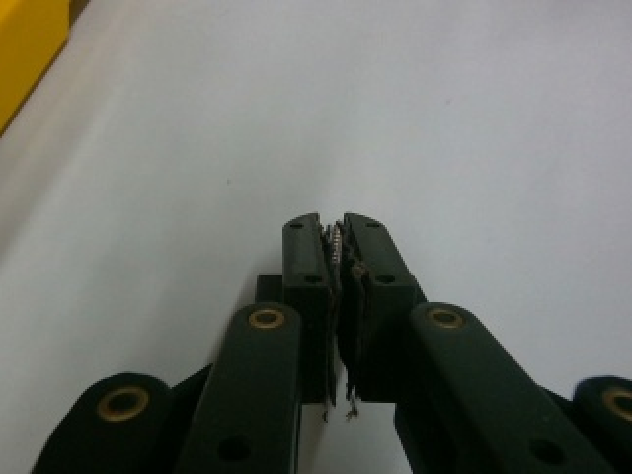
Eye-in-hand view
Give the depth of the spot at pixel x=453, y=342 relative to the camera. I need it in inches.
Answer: about 2.7 in
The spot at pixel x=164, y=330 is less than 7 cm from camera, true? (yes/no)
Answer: no
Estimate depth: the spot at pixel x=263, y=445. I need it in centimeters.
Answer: about 4.9 cm
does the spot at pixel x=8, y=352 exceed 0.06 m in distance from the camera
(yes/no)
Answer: yes
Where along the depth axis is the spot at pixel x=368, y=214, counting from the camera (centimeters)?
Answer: about 12.8 cm
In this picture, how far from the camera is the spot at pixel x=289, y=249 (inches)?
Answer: about 3.5 in
